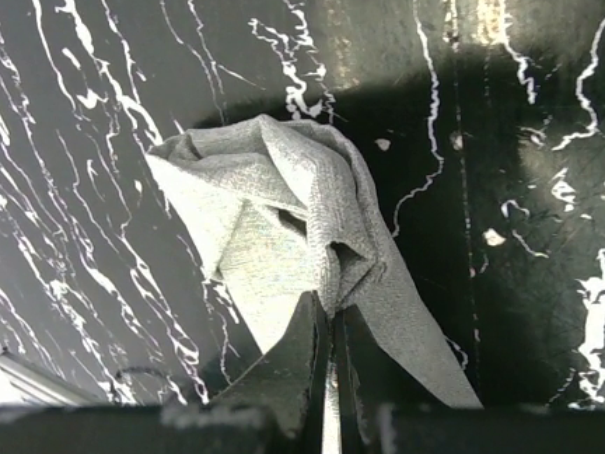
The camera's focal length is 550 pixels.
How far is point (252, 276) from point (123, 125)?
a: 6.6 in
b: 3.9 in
b
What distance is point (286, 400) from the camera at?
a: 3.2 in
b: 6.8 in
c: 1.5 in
a
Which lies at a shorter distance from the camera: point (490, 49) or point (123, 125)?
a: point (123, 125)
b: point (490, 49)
b
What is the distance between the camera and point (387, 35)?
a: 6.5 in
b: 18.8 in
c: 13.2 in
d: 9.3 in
a
